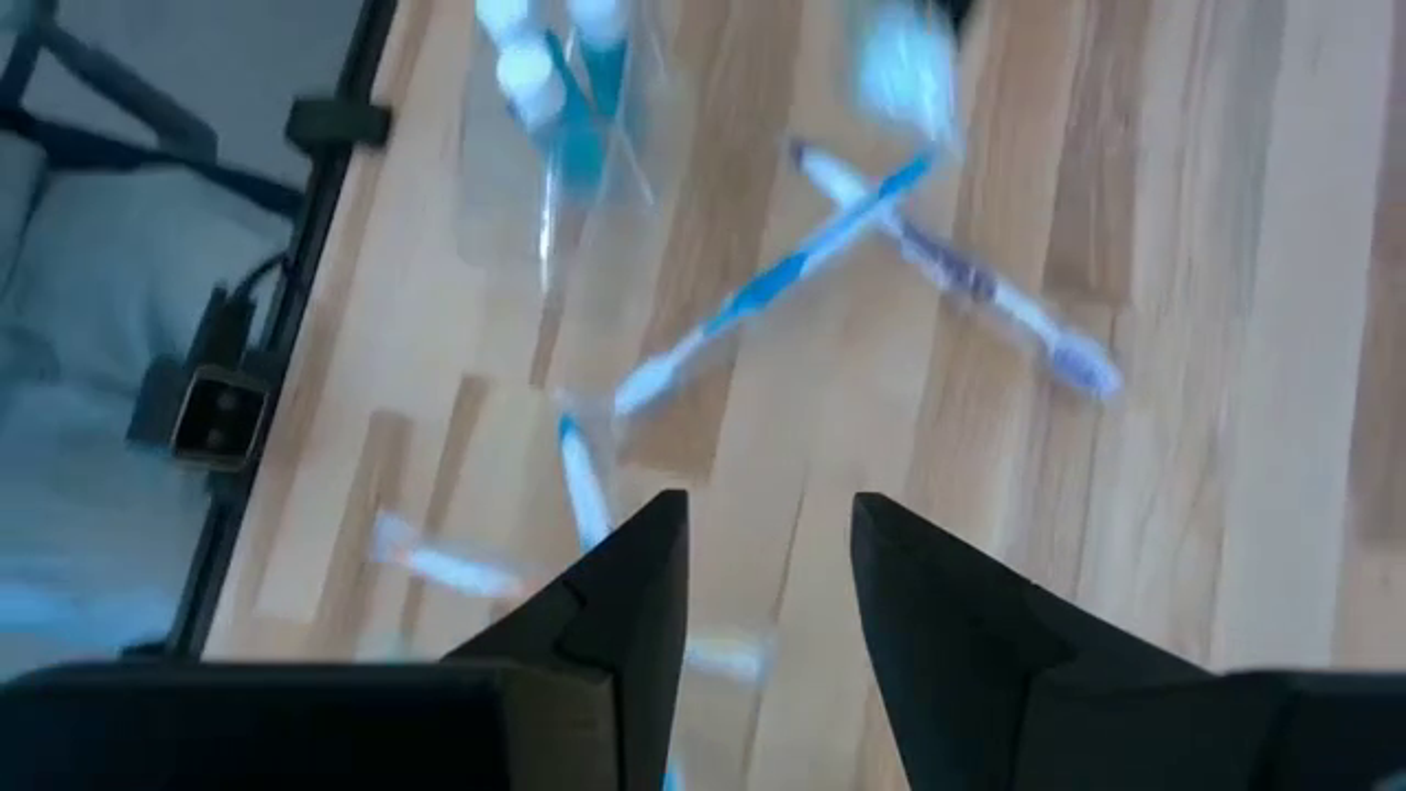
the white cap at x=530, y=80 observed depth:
274 millimeters
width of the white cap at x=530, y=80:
22 millimeters
